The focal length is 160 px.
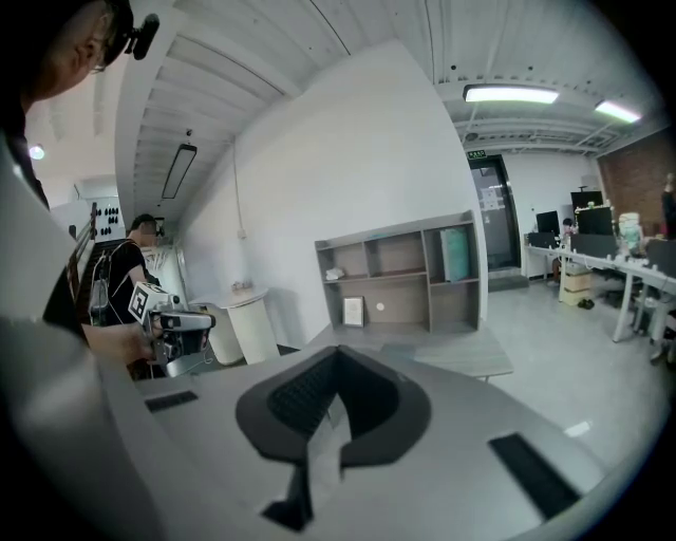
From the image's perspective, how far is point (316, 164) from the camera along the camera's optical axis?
1.02 metres

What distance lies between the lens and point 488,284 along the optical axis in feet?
2.39

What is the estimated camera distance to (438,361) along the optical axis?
0.55 m

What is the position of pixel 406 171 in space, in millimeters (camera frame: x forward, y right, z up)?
(788, 373, 547)

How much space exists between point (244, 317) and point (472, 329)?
1.44m

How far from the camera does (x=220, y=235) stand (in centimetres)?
181.4

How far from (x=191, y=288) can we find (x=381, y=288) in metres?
4.29

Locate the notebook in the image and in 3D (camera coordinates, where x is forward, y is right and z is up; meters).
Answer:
[406,347], at (0.708, 0.324, -0.391)

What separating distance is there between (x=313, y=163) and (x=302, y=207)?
339mm

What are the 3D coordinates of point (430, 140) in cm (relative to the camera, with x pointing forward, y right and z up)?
(68.7, 50.9, 72.5)

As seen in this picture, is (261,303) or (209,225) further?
(209,225)

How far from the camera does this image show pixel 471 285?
71.9 centimetres

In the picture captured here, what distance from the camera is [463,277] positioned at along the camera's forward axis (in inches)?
27.17

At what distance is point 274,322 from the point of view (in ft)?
5.09

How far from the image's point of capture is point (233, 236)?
1645 millimetres

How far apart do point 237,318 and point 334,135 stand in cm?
147.1
